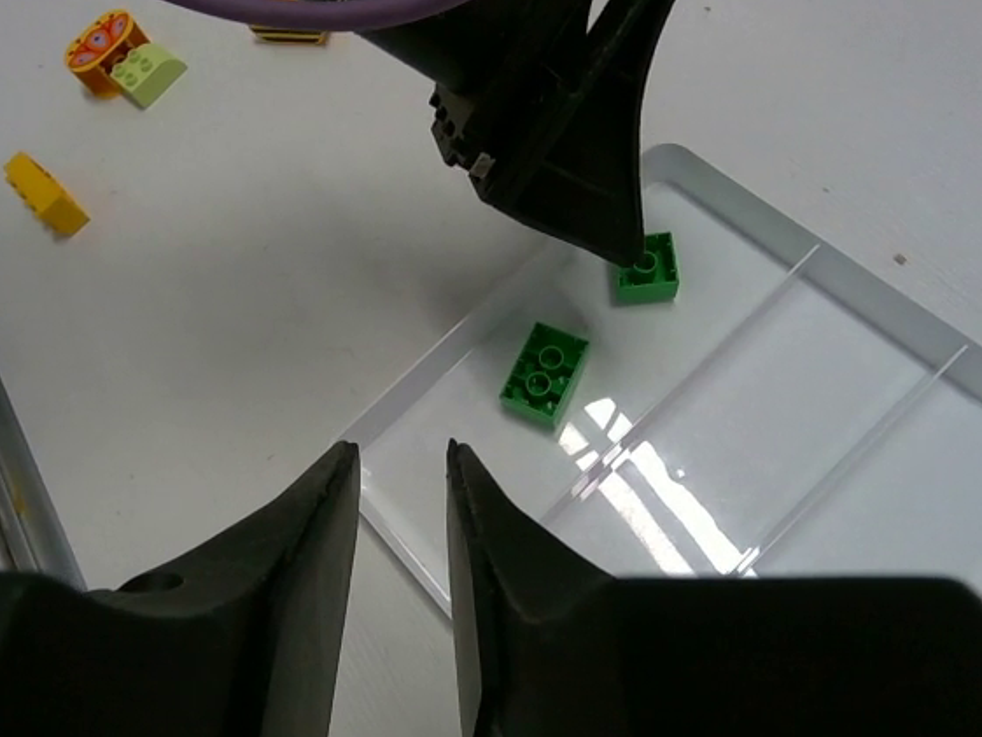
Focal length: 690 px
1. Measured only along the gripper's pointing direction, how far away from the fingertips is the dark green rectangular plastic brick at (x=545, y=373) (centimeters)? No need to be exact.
about 15 centimeters
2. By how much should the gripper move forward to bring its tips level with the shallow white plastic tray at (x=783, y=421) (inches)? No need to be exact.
about 5 inches
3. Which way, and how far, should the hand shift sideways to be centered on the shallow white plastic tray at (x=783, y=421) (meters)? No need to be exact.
right 0.19 meters
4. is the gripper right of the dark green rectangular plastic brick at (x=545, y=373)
no
